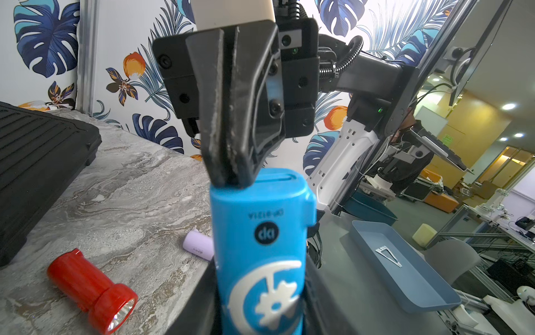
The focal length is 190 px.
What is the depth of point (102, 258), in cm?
30.7
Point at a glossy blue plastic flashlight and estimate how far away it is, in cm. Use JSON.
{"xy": [262, 217], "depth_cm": 6.2}
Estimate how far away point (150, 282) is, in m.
0.307
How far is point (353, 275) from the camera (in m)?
0.515
